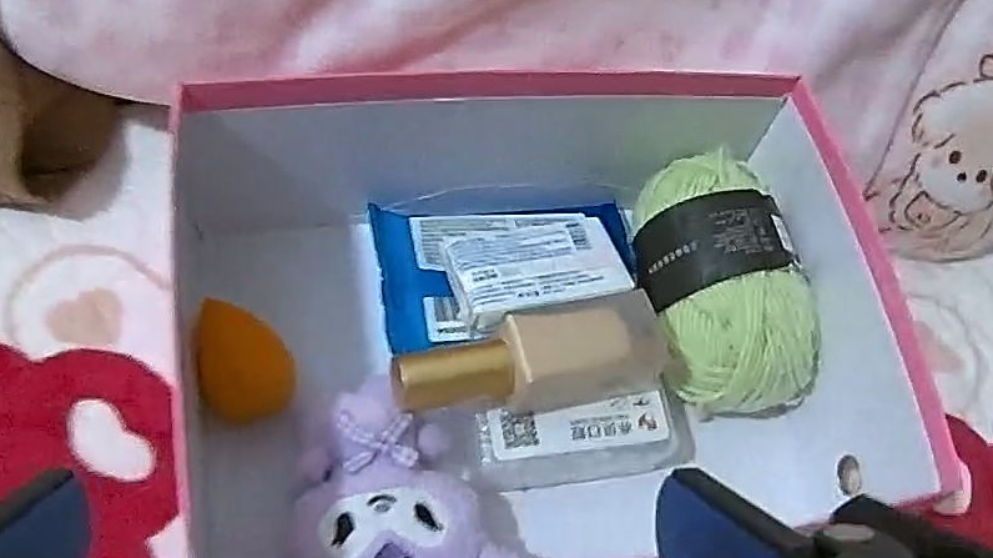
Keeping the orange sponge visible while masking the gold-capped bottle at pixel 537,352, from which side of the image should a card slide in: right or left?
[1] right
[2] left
1
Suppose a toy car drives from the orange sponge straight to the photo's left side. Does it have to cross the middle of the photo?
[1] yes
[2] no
2
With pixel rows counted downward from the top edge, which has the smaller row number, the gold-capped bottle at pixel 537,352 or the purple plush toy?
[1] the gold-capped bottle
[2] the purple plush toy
1
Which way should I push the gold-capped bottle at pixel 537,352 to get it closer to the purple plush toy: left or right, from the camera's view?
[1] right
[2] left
2
